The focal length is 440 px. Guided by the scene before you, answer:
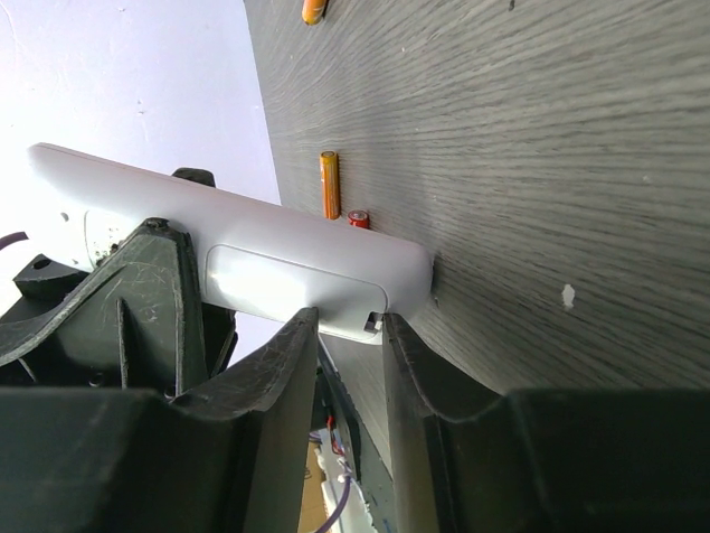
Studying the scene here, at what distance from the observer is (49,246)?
0.484ft

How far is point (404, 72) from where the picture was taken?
14.5cm

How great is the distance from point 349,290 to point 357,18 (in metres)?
0.115

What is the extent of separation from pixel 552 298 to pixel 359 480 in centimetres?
36.3

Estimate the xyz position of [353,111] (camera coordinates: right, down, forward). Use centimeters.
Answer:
(-0.1, -7.4, 20.8)

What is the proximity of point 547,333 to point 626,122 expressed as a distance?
0.049m

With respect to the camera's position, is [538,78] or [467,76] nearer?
[538,78]

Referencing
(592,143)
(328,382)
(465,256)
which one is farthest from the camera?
(328,382)

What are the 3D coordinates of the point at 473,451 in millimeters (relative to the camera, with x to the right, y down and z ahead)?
(13, 20, 46)

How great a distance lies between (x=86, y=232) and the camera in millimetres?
139

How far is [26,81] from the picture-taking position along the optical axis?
564 mm

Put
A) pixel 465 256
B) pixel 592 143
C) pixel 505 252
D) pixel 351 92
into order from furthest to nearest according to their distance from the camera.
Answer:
pixel 351 92 → pixel 465 256 → pixel 505 252 → pixel 592 143

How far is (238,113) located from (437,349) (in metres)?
0.573

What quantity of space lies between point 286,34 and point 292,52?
0.018m

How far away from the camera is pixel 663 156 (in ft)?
0.210

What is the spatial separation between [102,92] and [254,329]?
1.355ft

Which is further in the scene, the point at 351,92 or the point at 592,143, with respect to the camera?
the point at 351,92

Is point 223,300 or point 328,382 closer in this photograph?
point 223,300

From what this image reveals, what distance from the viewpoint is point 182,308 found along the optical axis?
0.463 ft

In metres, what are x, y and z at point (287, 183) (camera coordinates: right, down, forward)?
(-0.079, -0.098, 0.517)

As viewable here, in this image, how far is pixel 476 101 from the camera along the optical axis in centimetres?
10.8

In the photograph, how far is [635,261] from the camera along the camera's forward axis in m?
0.072

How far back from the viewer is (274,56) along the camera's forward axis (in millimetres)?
419
